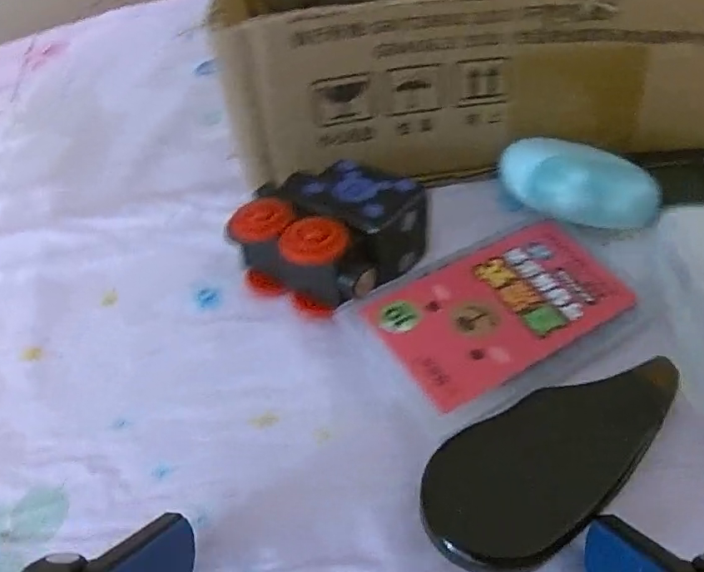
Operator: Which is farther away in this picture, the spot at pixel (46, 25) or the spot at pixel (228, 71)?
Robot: the spot at pixel (46, 25)
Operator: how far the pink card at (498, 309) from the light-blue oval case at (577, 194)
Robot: about 4.9 cm
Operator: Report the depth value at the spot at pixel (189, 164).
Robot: about 26.0 cm
